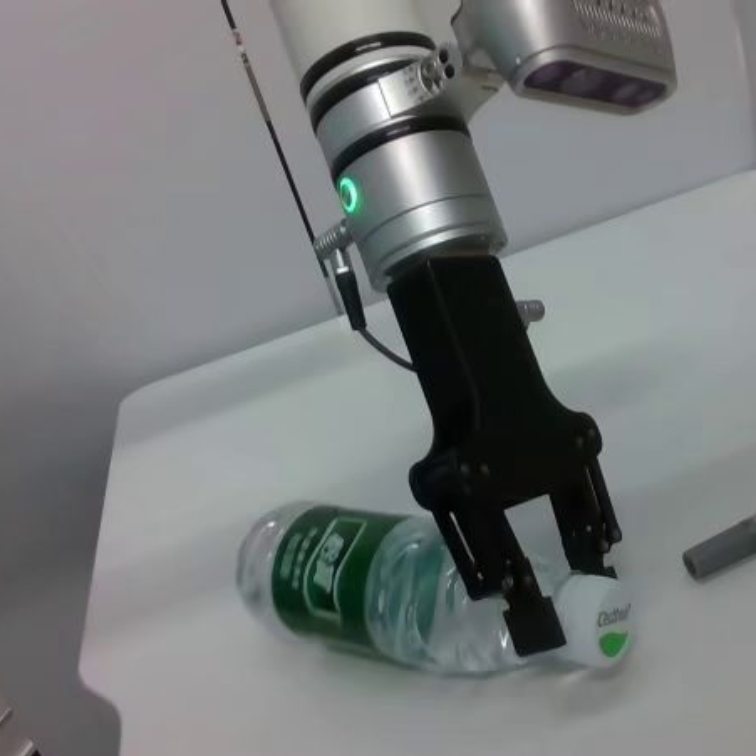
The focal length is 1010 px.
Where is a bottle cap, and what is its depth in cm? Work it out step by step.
Pixel: (594, 604)
Edges: (594, 577), (594, 666)
Size in pixels = 666 - 577 = 89 px
Actual size ≈ 3.1 cm
Depth = focal length × actual size / size in pixels = 1010 × 3.1 / 89 = 35.2 cm
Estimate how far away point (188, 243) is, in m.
0.825
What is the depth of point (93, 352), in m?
0.832
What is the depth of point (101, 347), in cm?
83.3
